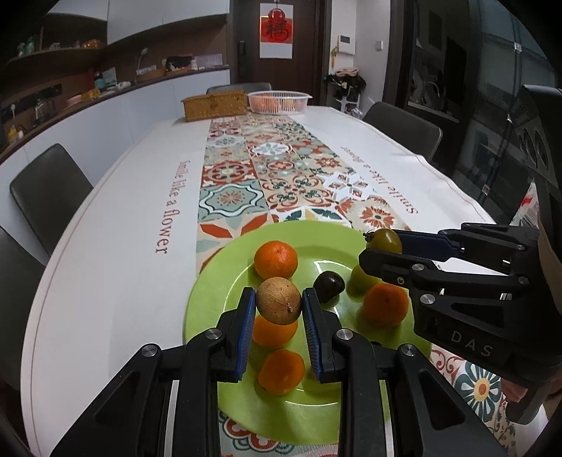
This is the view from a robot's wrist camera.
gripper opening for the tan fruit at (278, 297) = 0.023 metres
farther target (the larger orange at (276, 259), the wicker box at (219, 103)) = the wicker box
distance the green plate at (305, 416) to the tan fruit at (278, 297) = 0.095 metres
